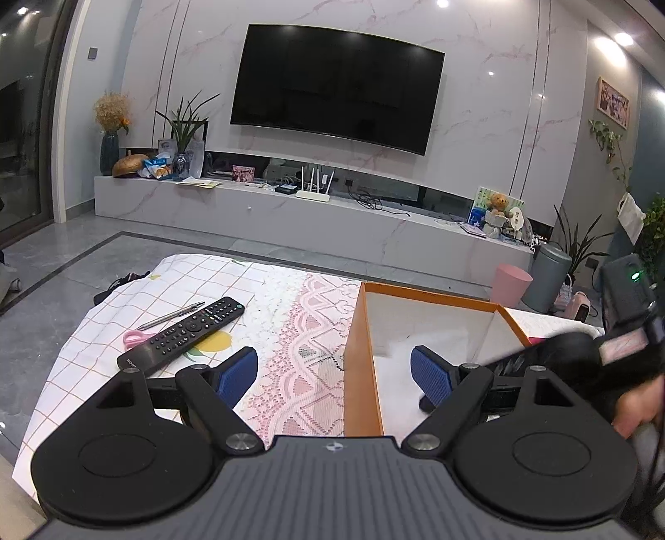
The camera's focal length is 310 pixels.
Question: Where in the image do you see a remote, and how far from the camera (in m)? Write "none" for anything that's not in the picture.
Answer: <183, 339>, 0.38 m

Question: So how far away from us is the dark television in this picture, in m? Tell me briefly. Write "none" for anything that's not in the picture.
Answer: Looking through the camera, the dark television is about 1.56 m away.

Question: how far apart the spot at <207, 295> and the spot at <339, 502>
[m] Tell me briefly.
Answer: The estimated distance from the spot at <339, 502> to the spot at <207, 295> is 0.51 m.

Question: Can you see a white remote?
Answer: no

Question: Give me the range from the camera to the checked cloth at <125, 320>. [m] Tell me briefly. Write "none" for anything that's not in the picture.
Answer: From the lens, the checked cloth at <125, 320> is about 0.40 m away.

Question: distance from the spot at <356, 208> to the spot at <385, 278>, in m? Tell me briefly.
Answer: Measured in 3D, the distance from the spot at <356, 208> to the spot at <385, 278> is 0.43 m.

